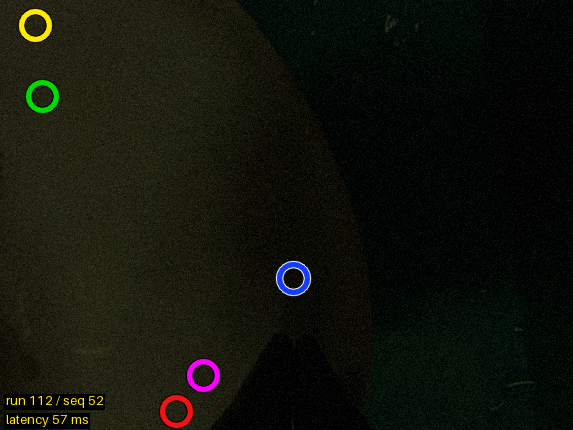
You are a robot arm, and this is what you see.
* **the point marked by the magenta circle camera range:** 0.113 m
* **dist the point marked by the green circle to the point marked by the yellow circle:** 0.016 m
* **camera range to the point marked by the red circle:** 0.118 m
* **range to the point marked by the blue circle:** 0.098 m
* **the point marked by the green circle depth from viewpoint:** 0.098 m
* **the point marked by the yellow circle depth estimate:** 0.092 m
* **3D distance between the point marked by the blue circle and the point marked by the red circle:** 0.059 m
